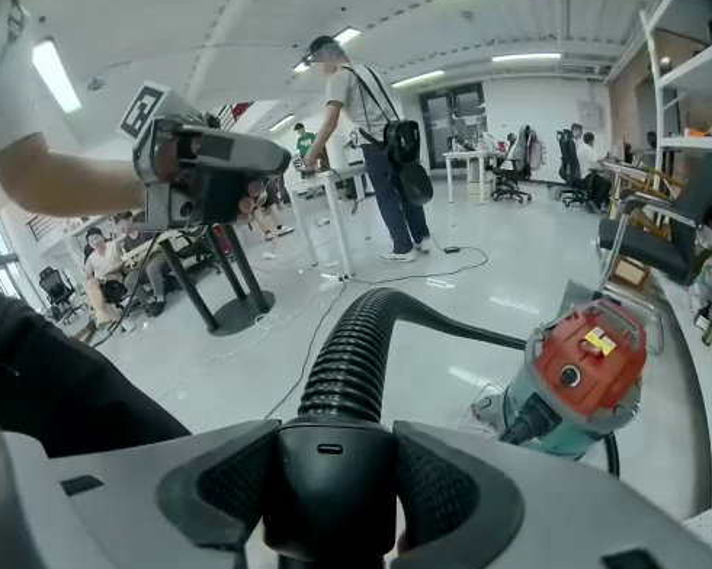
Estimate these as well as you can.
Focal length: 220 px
Prompt: I'd like the distance from the camera to the spot at pixel (337, 473).
Response: ~6.2 centimeters

Prompt: Which is the far one, the spot at pixel (403, 217) or the spot at pixel (481, 170)?
Response: the spot at pixel (481, 170)

Prompt: Is the distance from the camera to the spot at pixel (221, 411) greater than the distance to the spot at pixel (196, 375)? True or false?
Response: false

